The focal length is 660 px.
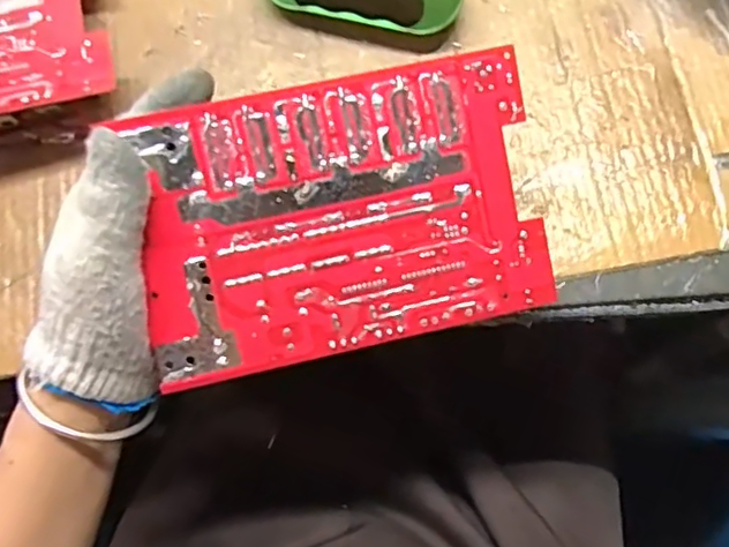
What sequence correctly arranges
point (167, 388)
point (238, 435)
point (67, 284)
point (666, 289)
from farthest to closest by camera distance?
point (238, 435) → point (666, 289) → point (167, 388) → point (67, 284)

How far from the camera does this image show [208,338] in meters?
0.322

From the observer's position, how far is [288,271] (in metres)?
0.320

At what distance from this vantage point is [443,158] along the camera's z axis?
31.7 centimetres

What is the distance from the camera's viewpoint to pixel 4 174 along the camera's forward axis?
0.400 m

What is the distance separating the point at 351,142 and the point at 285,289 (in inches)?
3.03

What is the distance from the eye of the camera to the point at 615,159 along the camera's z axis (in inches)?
14.77

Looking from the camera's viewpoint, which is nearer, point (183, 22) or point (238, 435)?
point (183, 22)

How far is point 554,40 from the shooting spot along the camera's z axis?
15.64 inches

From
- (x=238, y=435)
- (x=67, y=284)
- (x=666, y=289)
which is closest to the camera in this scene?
(x=67, y=284)

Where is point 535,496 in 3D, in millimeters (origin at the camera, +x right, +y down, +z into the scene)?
(127, 165, 481)

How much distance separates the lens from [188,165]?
312mm

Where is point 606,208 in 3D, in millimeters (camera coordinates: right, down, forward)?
(138, -37, 368)

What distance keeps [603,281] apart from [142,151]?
9.72 inches

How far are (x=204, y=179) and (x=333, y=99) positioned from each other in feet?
0.232

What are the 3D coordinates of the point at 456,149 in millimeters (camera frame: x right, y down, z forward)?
(44, -60, 317)

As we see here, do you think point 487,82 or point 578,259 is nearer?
point 487,82

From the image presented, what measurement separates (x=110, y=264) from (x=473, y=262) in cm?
16.6

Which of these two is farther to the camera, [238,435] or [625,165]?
[238,435]

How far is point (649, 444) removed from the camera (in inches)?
31.86

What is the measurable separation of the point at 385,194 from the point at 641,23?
21.1cm

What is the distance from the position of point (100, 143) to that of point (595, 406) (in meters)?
0.432

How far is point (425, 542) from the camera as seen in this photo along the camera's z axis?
44.0cm
